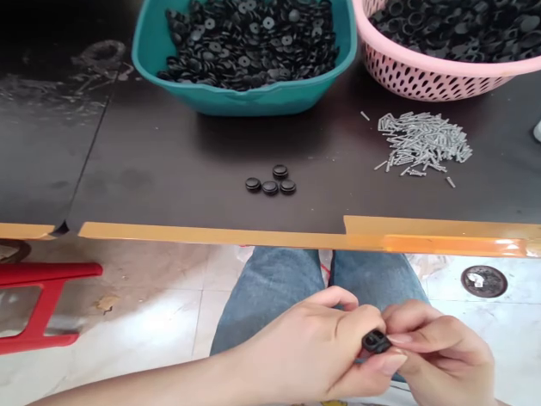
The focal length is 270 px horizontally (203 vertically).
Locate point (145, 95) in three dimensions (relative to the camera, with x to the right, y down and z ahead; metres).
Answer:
(-0.159, -0.178, 0.379)

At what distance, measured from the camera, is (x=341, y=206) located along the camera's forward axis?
0.291 metres

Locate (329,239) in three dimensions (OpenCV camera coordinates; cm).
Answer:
(6.2, 5.2, 27.6)

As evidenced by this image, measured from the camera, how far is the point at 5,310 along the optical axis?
3.474 ft

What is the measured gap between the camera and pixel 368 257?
47.6cm

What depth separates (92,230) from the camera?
0.989ft

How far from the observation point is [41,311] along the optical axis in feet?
2.755

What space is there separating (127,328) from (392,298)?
3.279 feet

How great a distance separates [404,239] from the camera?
0.268 metres

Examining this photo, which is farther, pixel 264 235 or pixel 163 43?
pixel 163 43

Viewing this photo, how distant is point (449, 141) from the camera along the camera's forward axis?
1.011 ft

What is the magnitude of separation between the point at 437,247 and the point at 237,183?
23.0 centimetres

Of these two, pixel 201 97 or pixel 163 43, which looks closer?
pixel 201 97

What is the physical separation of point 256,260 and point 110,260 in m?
0.867

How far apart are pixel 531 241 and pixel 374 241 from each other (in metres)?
0.159

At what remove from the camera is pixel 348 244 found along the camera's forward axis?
27.2 cm

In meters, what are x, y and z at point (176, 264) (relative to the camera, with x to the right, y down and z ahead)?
(-0.360, 0.320, 1.039)

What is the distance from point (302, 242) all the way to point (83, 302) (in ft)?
3.737

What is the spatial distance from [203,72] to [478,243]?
36.8 centimetres

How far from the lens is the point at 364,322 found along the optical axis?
0.520 ft
